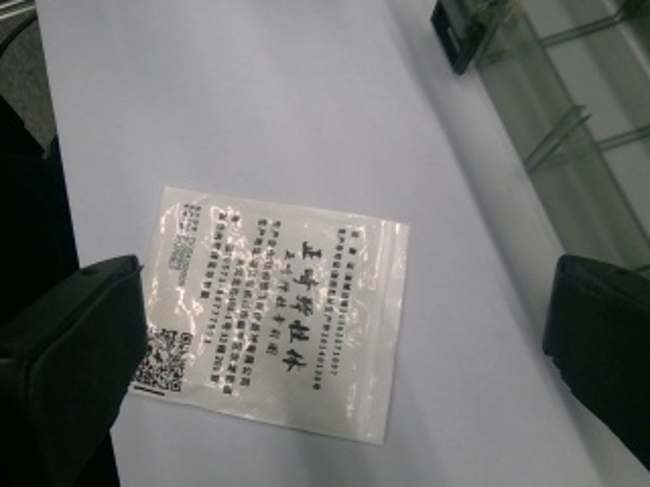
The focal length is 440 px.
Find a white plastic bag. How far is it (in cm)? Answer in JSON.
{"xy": [273, 279], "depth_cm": 16.0}
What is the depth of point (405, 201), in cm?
16.7
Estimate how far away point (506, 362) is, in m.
0.150
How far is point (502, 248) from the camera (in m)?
0.160
